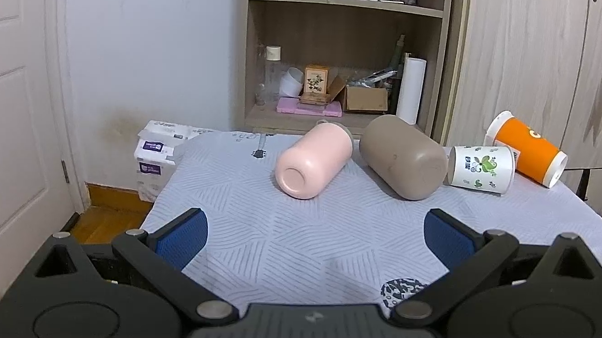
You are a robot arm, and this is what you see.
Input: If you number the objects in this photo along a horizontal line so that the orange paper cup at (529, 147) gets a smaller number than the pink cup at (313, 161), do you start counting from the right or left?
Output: right
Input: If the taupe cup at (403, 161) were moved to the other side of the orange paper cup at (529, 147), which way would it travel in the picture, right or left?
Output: right
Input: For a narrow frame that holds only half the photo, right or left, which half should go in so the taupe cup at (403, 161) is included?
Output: right
